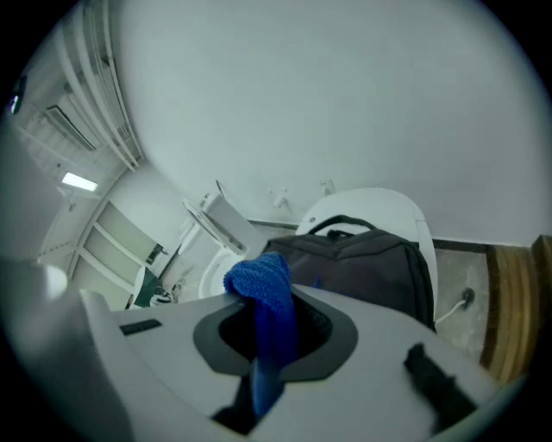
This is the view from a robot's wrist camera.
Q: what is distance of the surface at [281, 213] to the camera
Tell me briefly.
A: Approximately 1085 millimeters.
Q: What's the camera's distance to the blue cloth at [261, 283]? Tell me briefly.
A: Roughly 81 millimeters from the viewpoint.
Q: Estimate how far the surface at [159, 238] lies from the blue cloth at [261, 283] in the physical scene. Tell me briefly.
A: They're about 4493 millimeters apart.
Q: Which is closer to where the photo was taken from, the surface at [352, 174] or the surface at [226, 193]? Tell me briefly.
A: The surface at [352, 174] is in front.
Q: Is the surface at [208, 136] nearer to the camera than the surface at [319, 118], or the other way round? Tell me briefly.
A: The surface at [319, 118] is closer.
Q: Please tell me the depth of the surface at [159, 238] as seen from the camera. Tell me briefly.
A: Its depth is about 2978 millimeters.
